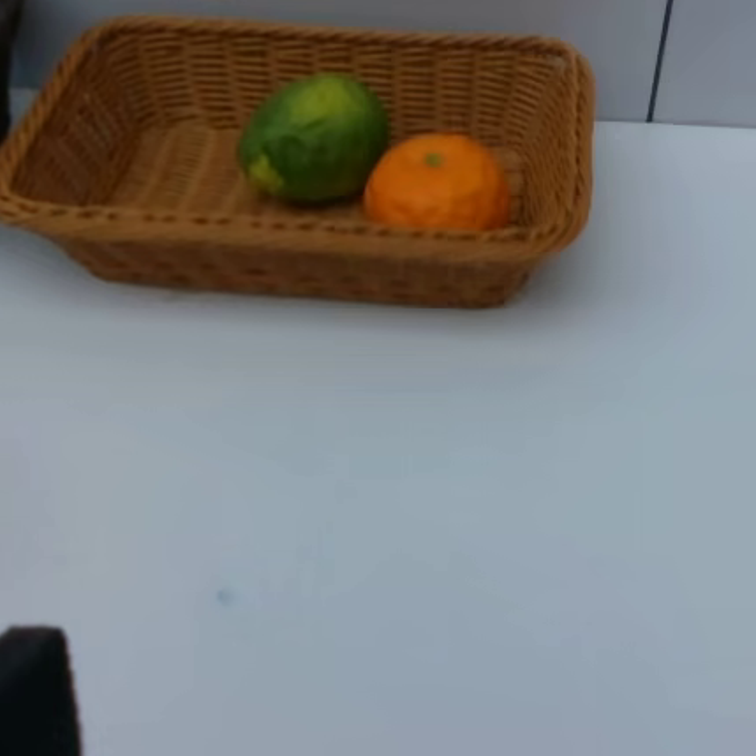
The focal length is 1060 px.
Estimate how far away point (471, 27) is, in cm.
65.3
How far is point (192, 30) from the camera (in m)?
0.637
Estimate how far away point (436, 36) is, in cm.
63.3
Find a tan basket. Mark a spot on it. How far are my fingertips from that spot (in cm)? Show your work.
Where the fingertips would meet: pixel (486, 671), depth ≈ 12.0 cm
Tan basket: pixel (291, 266), depth ≈ 53.3 cm
Ahead = object depth - fingertip depth = 53.3 - 12.0 = 41.3 cm
Right of the fingertips ≈ -8.2 cm
Down from the fingertips ≈ -9.7 cm
Total distance = sqrt(ahead^2 + right^2 + down^2) = sqrt(41.3^2 + (-8.2)^2 + (-9.7)^2) = 43.2 cm
